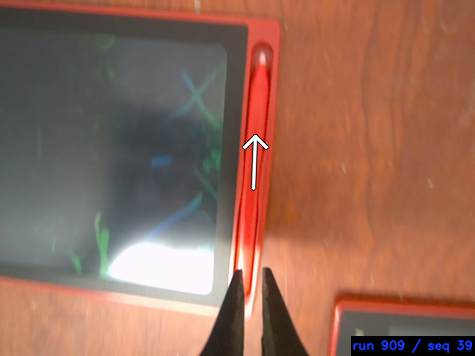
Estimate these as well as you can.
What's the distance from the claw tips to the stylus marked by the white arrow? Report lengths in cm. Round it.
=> 6 centimetres
